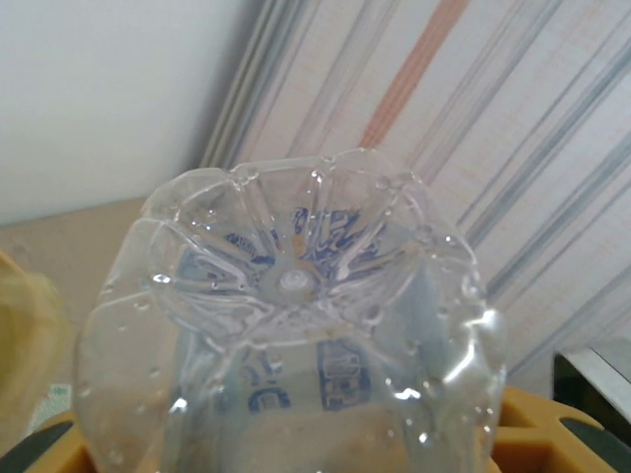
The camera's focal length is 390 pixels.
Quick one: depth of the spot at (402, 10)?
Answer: Approx. 0.574 m
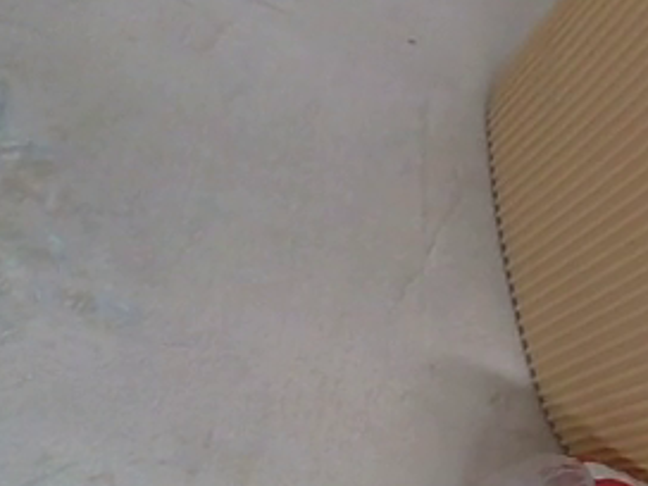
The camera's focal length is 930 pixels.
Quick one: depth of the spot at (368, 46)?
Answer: Approx. 0.358 m
